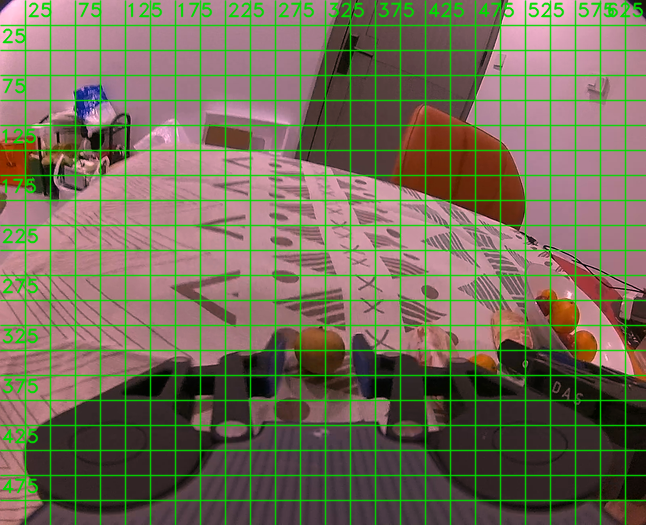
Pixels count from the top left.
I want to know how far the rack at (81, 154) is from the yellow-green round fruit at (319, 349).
173.1 cm.

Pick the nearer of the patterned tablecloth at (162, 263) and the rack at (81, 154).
The patterned tablecloth.

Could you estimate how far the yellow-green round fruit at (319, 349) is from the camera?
15.5 cm.

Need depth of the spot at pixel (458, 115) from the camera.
145.5 cm.

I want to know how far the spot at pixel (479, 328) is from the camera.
23.2 cm.

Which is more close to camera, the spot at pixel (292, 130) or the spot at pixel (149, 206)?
The spot at pixel (149, 206).

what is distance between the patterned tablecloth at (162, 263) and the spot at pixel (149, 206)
8.9 cm.

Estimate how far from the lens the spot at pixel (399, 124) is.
149.2 cm.

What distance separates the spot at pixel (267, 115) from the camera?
141.9 cm.

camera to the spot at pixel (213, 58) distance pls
118.4 cm.

